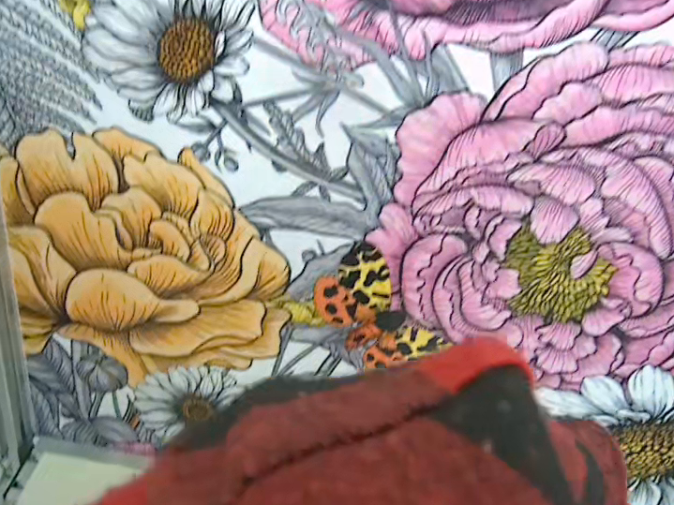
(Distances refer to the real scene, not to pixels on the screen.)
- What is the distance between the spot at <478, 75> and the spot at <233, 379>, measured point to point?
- ~14.4 inches
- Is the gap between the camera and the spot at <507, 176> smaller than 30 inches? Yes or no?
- yes
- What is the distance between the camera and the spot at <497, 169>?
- ~19.0 inches
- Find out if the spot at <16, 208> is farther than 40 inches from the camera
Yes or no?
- no
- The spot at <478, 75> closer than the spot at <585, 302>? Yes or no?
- yes
